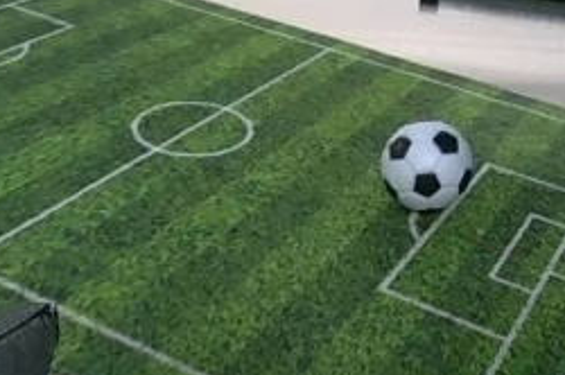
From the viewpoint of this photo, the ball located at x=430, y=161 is 221mm away.
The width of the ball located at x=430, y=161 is 23mm.
